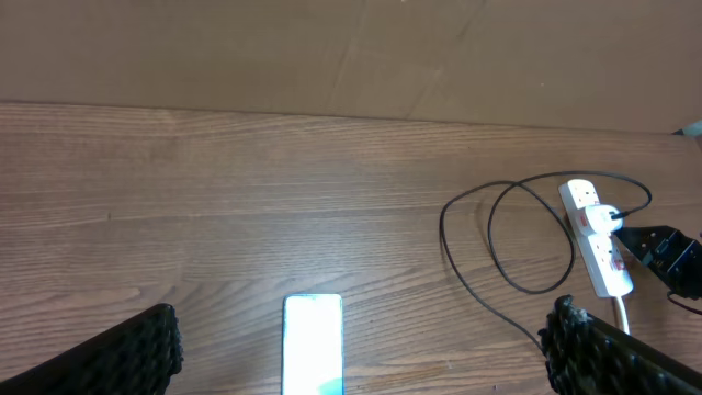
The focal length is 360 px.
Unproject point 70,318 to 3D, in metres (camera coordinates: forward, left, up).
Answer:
(0.398, 0.318, -0.136)

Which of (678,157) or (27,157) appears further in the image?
(678,157)

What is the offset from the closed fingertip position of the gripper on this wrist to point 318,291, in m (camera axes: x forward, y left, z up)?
(0.386, 0.044, -0.092)

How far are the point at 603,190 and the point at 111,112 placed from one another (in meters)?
0.865

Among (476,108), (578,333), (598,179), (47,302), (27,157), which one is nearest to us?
(578,333)

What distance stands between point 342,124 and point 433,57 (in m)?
0.176

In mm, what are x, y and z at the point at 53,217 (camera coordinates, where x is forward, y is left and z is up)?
(429, 364, -24)

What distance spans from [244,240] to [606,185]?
0.694 metres

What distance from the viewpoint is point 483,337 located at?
20.52 inches

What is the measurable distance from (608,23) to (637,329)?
0.496 meters

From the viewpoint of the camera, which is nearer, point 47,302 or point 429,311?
point 47,302

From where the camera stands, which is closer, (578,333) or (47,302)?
(578,333)

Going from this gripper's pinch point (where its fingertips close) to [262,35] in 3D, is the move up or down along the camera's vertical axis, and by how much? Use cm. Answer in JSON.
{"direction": "up", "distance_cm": 22.6}

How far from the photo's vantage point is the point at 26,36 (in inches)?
15.07

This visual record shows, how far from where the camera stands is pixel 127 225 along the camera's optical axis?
0.448 meters

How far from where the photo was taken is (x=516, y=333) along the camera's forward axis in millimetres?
538

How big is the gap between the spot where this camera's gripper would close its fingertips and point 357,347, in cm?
40.8

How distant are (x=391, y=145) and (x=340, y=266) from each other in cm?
22.3

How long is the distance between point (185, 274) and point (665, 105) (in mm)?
907

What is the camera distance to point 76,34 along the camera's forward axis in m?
0.387

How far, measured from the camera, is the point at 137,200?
0.462 m

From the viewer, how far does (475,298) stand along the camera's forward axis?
540 mm

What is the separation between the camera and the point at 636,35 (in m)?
0.501

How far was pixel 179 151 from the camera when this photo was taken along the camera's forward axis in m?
0.499

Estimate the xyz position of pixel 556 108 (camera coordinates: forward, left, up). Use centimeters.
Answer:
(65.2, -37.7, 16.6)

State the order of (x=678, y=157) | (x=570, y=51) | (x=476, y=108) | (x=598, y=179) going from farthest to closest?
(x=678, y=157) → (x=598, y=179) → (x=476, y=108) → (x=570, y=51)

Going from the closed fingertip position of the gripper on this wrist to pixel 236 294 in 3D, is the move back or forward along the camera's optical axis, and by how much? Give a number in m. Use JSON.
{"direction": "forward", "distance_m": 0.358}
